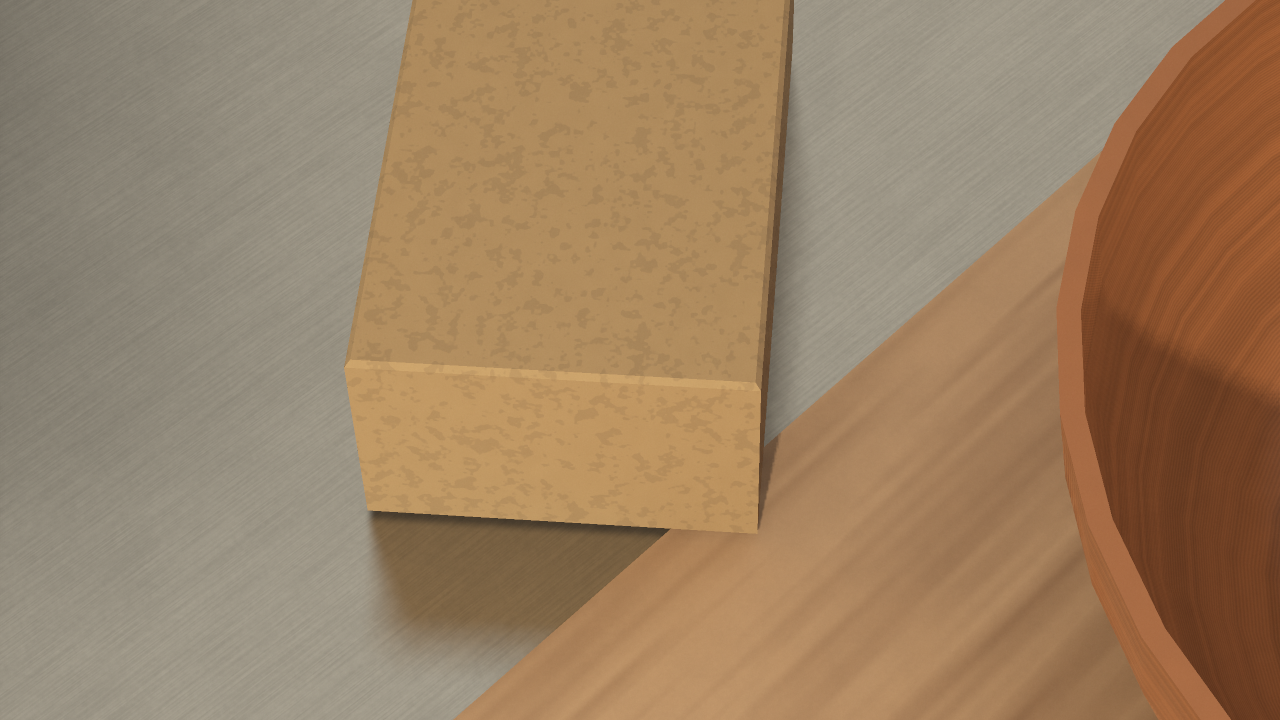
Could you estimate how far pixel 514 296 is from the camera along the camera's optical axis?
39.2 centimetres

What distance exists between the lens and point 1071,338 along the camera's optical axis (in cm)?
34.9

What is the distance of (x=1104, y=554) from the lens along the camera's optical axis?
32.9 centimetres

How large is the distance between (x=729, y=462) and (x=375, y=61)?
0.11m

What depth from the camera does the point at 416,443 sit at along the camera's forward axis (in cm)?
39.8

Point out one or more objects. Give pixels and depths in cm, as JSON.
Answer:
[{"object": "box", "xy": [575, 263], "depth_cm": 39.5}]

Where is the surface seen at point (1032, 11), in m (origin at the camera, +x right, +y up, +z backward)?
(0.065, 0.058, -0.473)

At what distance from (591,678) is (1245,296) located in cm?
10.6

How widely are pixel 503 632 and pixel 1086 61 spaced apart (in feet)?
0.47

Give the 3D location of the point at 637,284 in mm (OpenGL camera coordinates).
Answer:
(0, 10, -393)

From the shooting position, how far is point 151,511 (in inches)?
16.32

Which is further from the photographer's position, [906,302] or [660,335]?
[906,302]

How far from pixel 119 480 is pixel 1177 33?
0.611 ft

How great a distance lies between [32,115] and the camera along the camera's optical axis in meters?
0.46

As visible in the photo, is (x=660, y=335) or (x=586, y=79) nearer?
(x=660, y=335)

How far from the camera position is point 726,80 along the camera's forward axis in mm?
416

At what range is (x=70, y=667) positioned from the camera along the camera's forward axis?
0.40m
